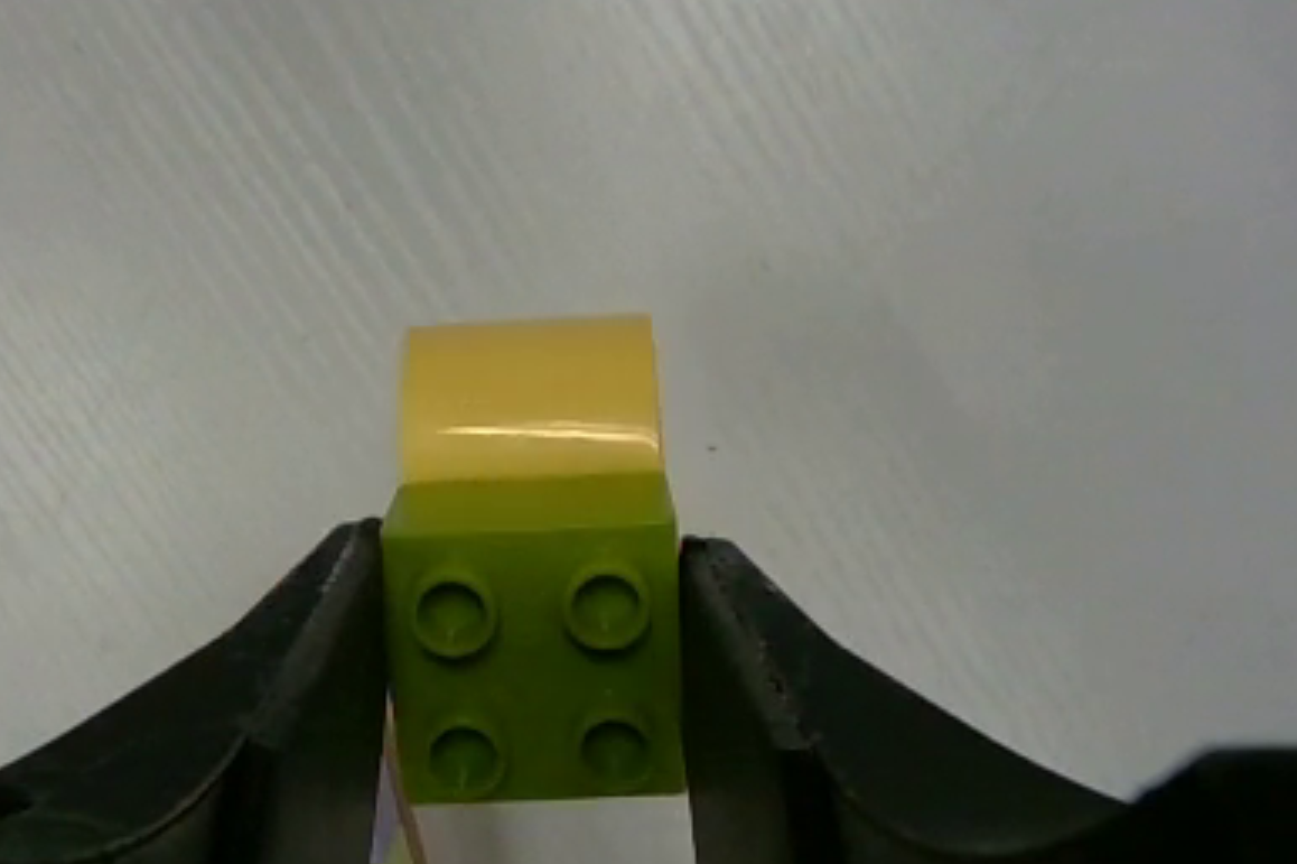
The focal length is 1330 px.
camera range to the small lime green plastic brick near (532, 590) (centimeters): 13.9
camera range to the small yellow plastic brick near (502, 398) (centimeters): 15.9
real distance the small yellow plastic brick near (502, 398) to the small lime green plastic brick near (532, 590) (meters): 0.028
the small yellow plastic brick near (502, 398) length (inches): 1.2
